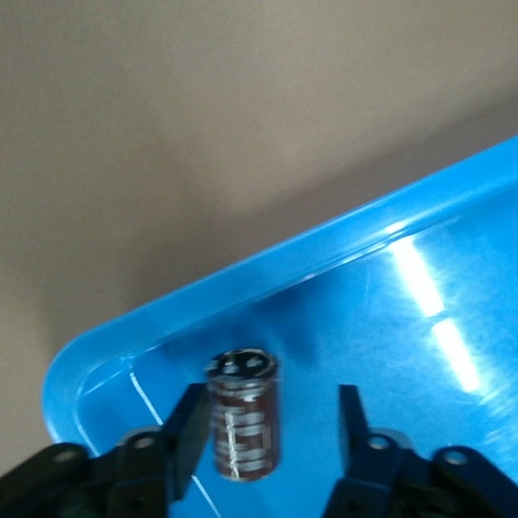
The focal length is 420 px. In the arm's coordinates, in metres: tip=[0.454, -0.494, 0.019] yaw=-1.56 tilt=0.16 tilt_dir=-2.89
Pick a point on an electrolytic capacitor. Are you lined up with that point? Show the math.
Electrolytic capacitor: pixel (243, 424)
Spot straight below the gripper: (271, 421)
Gap right in the picture ≈ -0.009 m
Gap up in the picture ≈ 0.010 m
Picture right, in the arm's axes = (cos(yaw), sin(yaw)) = (cos(-1.56), sin(-1.56)) = (0.011, -1.000)
Picture up, in the arm's axes = (-sin(yaw), cos(yaw)) = (1.000, 0.011)
Move = gap right * picture right + gap up * picture up = -0.009 * (0.011, -1.000) + 0.010 * (1.000, 0.011) = (0.010, 0.009) m
Target = tip + move = (0.454, -0.494) + (0.010, 0.009) = (0.464, -0.485) m
Length of the move = sqrt(0.010^2 + 0.009^2) = 0.013 m
Lined up (within 0.02 m)? 0.013 < 0.02, so yes
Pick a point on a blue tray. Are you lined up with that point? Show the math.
Blue tray: pixel (403, 215)
Spot straight below the gripper: (271, 421)
Gap right in the picture ≈ 0.046 m
Gap up in the picture ≈ 0.082 m
Picture right, in the arm's axes = (cos(yaw), sin(yaw)) = (cos(-1.56), sin(-1.56)) = (0.011, -1.000)
Picture up, in the arm's axes = (-sin(yaw), cos(yaw)) = (1.000, 0.011)
Move = gap right * picture right + gap up * picture up = 0.046 * (0.011, -1.000) + 0.082 * (1.000, 0.011) = (0.083, -0.045) m
Target = tip + move = (0.454, -0.494) + (0.083, -0.045) = (0.537, -0.539) m
Length of the move = sqrt(0.083^2 + (-0.045)^2) = 0.094 m
Lined up (within 0.02 m)? 0.094 >= 0.02, so no
